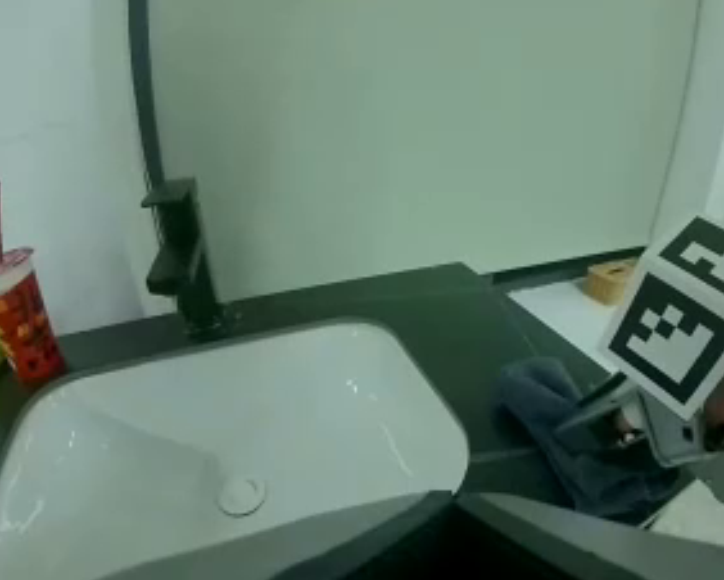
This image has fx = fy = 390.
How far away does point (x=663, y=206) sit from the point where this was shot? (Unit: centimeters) 109.8
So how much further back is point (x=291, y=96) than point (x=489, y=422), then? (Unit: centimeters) 40.0
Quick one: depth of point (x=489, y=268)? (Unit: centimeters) 103.7
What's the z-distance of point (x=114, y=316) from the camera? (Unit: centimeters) 58.7
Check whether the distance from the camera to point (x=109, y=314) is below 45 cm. No
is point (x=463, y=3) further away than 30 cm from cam Yes
